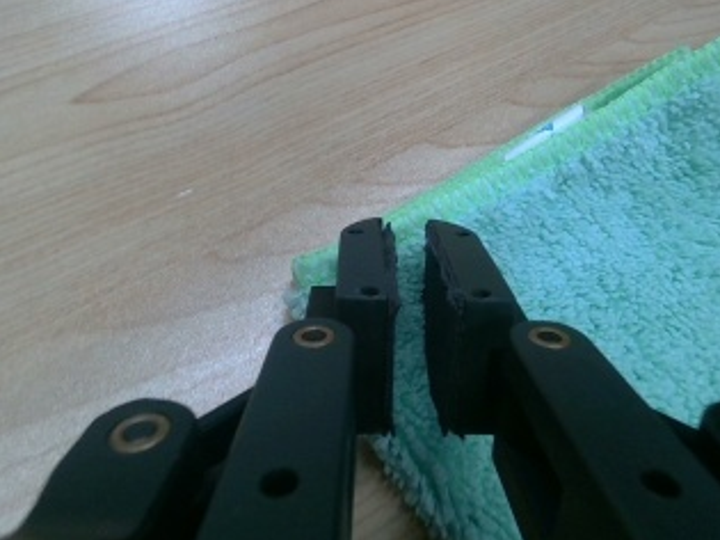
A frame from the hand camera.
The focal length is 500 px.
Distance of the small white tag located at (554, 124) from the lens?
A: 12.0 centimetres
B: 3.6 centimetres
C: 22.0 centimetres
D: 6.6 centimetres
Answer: A
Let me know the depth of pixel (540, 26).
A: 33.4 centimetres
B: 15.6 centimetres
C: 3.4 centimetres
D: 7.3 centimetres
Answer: B
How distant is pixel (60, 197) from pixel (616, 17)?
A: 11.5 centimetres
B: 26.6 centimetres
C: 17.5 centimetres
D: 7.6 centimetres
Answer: C
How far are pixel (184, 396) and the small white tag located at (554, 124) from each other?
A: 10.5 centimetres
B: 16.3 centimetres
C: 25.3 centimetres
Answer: A
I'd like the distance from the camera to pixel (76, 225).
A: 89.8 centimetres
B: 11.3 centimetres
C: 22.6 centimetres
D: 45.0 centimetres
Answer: B
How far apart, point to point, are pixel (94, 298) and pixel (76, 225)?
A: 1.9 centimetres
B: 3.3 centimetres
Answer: A
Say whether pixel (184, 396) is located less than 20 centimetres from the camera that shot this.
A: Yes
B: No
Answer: A
